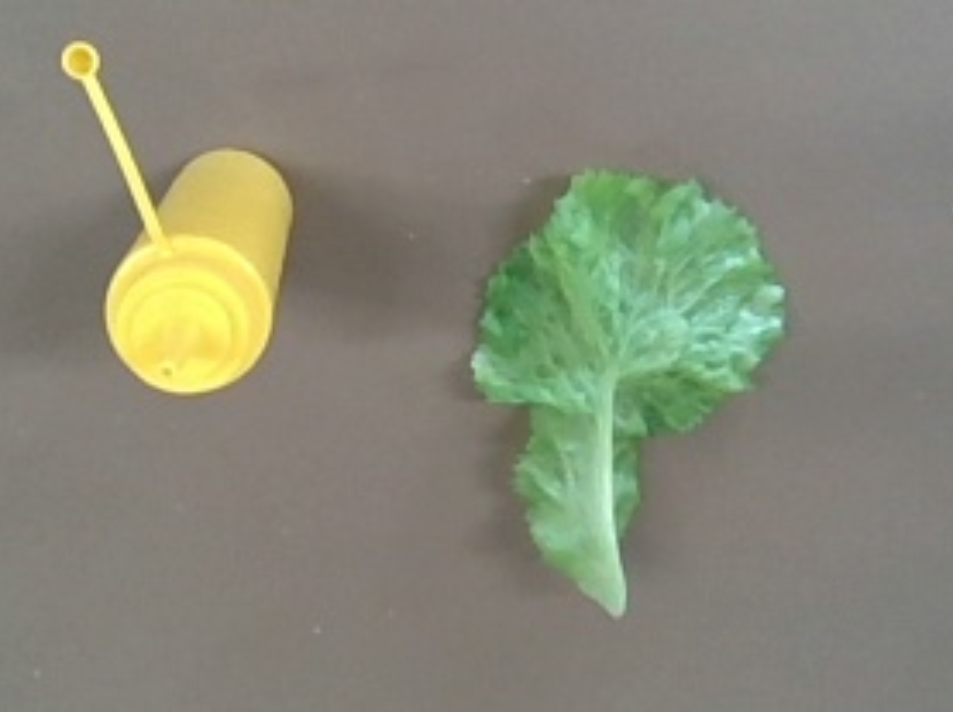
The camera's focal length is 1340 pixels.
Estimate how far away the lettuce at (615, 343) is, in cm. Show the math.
Real size ≈ 14.1 cm
Edge pixels: (524, 500), (704, 191)
Apparent size = √((704 - 524)² + (500 - 191)²) = 358 px
Depth = focal length · real size / apparent size = 1340 · 14.1 / 358 = 52.8 cm
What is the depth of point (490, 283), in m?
0.527
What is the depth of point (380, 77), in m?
0.502
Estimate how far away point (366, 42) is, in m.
0.498
